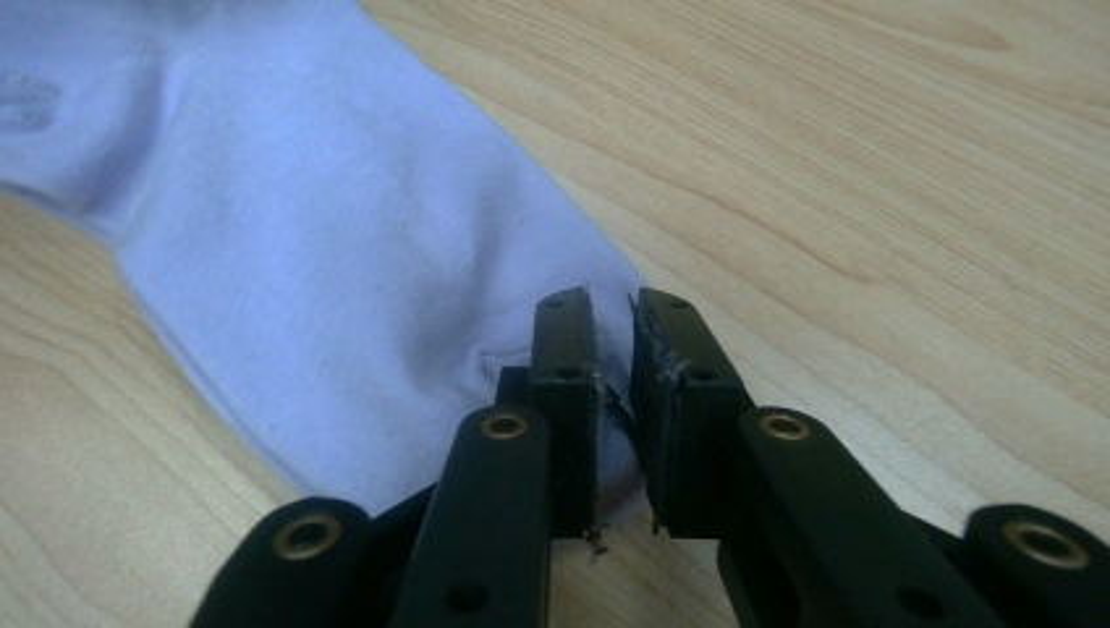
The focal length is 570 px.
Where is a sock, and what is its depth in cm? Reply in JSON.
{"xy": [344, 236], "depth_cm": 10.5}
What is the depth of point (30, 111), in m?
0.12
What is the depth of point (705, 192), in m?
0.14
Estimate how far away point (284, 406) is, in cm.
9.4
